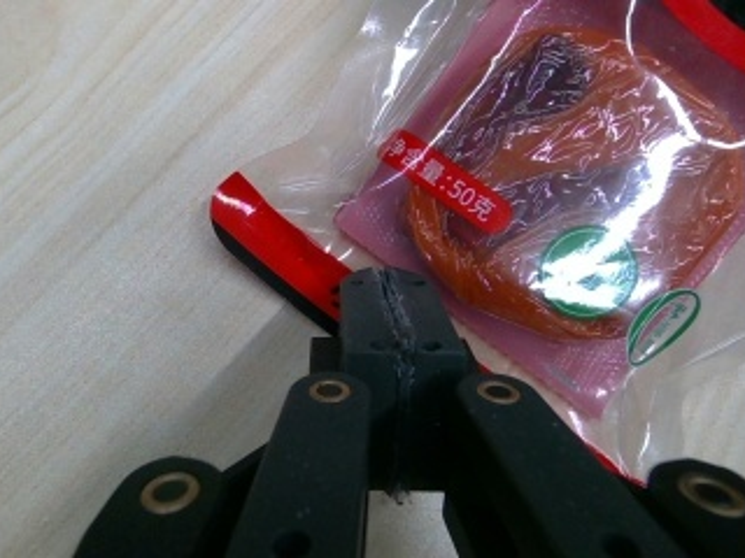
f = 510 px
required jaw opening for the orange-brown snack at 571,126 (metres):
0.06
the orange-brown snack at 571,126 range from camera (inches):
4
